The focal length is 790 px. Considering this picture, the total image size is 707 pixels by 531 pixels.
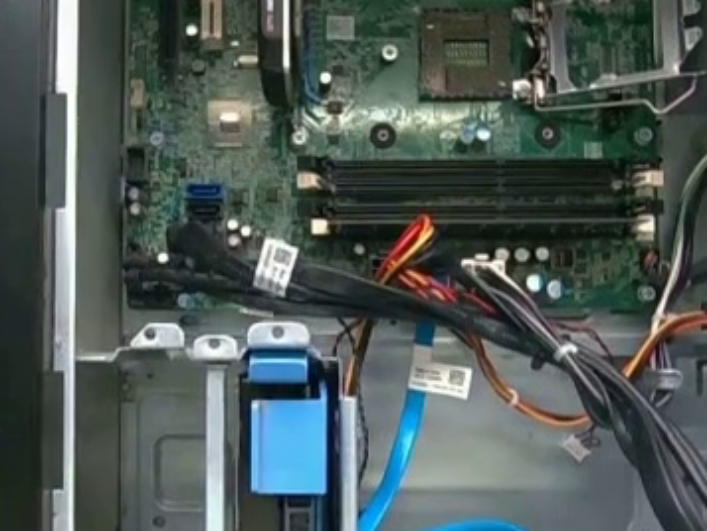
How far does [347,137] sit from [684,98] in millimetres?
145

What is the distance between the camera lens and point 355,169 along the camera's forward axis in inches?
14.19

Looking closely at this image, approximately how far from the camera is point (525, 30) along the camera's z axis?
380 mm

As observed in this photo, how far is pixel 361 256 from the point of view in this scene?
1.189ft

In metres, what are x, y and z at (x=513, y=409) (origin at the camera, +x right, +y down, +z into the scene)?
(0.075, 0.068, 0.378)

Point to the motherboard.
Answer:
(432, 70)

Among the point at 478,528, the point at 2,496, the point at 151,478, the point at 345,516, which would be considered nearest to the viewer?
the point at 2,496

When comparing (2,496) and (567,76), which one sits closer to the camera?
(2,496)

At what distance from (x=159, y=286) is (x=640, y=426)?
0.204 metres

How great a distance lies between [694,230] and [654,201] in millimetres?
39

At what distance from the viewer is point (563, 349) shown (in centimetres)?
29.7

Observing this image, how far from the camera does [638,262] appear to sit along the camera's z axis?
0.372 meters

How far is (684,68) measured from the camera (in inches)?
13.93

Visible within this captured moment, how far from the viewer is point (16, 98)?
0.205m

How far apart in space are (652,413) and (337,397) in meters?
0.128

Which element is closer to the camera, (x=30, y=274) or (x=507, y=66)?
(x=30, y=274)

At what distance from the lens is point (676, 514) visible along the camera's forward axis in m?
0.255

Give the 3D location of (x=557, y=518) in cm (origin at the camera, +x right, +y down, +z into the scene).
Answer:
(9.6, 11.9, 37.5)
